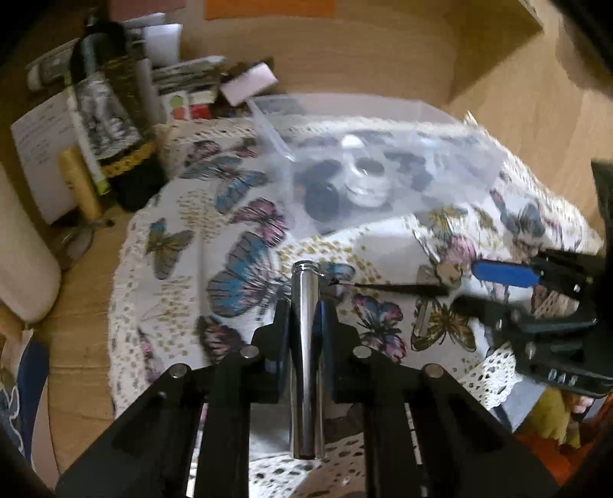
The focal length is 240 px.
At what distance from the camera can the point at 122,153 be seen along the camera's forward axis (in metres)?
0.160

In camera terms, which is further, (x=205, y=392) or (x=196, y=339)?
(x=196, y=339)

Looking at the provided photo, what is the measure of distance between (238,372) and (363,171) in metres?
0.134

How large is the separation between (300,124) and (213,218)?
0.628 ft

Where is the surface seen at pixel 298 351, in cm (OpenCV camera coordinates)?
(-0.4, 4.7, 10.0)

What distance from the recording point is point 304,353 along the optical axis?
9.8 centimetres

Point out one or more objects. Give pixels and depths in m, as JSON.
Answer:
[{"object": "chrome metal cylinder", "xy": [305, 345], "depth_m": 0.101}, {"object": "thin black strap", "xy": [391, 286], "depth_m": 0.153}, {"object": "butterfly tablecloth", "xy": [184, 268], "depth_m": 0.151}]

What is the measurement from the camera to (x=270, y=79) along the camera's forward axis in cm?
25.8

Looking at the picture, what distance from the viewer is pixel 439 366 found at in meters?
0.065

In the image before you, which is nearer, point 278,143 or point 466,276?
point 278,143

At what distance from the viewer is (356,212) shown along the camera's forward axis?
6.86 inches

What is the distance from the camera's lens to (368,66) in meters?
0.333

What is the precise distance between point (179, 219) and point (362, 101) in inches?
10.13

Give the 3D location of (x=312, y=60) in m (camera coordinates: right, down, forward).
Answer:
(0.009, -0.317, 0.305)

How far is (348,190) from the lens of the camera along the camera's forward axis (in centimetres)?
15.5

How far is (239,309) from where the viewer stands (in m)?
0.136

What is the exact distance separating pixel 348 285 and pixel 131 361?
0.154 m

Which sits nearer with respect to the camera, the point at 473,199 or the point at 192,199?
the point at 192,199
